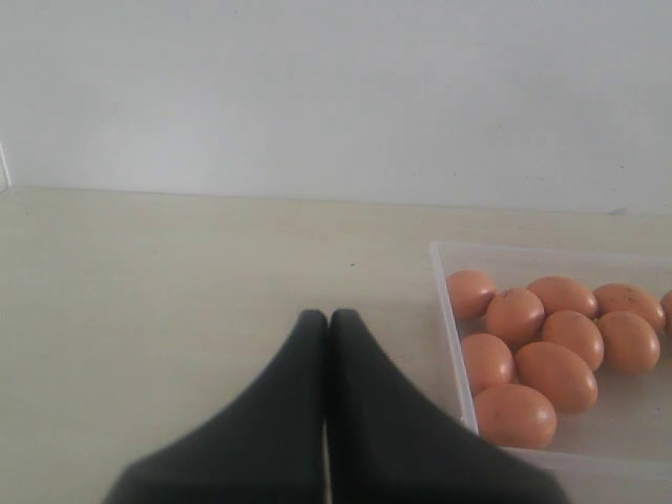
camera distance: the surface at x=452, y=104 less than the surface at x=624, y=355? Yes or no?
no
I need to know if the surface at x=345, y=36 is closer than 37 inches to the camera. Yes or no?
yes
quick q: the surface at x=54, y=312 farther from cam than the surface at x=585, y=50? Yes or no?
no
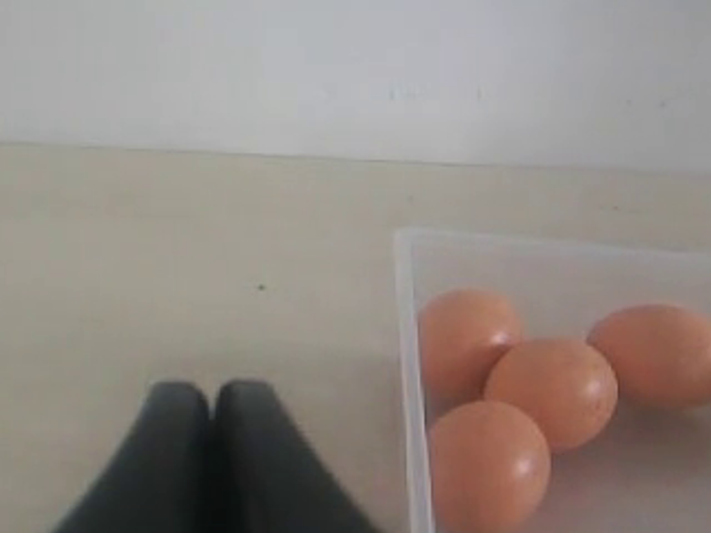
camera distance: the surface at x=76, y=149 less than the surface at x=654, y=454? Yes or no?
no
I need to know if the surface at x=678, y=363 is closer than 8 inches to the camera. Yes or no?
no
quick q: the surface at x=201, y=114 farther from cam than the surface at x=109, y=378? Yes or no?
yes
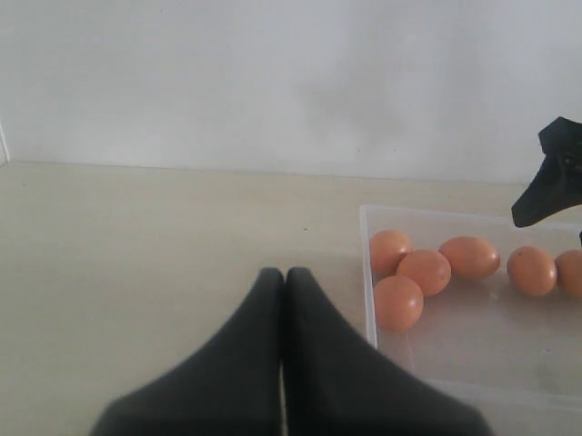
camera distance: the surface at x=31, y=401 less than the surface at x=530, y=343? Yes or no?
yes
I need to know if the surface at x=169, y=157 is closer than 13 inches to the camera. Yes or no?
no
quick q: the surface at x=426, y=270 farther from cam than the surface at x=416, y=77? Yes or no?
no
